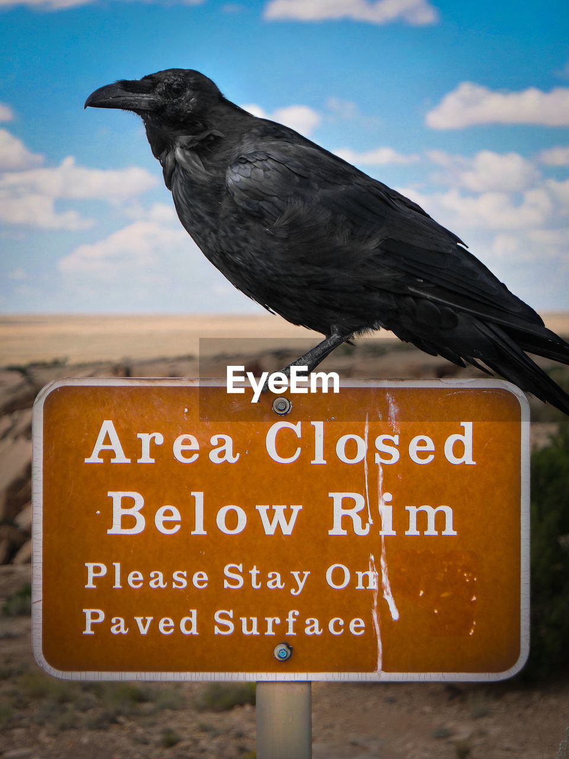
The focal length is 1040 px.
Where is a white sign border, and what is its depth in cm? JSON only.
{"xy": [286, 677], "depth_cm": 95.1}
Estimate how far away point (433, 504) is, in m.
0.97
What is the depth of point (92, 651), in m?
0.96
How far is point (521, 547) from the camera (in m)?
0.96
